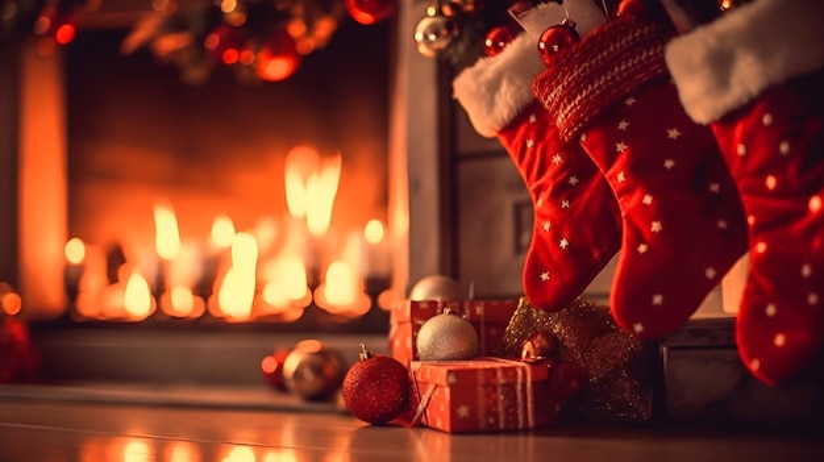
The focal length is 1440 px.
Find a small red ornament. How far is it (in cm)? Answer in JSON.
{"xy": [377, 388], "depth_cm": 157.8}
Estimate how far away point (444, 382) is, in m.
1.49
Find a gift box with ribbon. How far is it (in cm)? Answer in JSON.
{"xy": [483, 395], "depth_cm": 150.4}
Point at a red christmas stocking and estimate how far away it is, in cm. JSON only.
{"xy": [649, 171], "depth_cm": 145.0}
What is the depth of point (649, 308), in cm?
141.3
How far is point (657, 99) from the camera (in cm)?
146.7
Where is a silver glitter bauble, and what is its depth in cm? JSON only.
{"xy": [446, 338], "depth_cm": 157.9}
